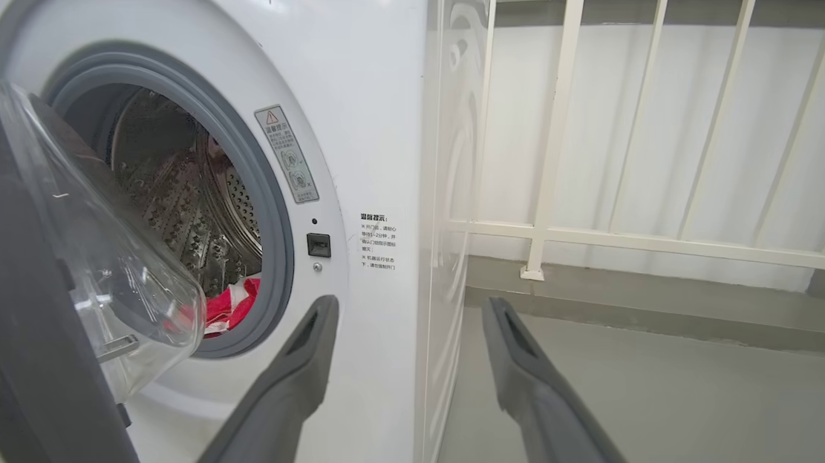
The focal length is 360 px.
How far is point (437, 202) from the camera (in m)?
0.334
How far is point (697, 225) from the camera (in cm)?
110.3
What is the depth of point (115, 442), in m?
0.175
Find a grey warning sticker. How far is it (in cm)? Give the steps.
Position in the image: (272, 119)
Endpoints: (266, 108), (310, 200)
Size in the image = √((310 - 266)² + (200 - 108)²) = 102 px
Real size ≈ 8.4 cm
Depth = focal length × real size / size in the image = 360 × 8.4 / 102 = 29.6 cm
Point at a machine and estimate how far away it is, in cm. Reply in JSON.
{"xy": [308, 79], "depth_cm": 26.5}
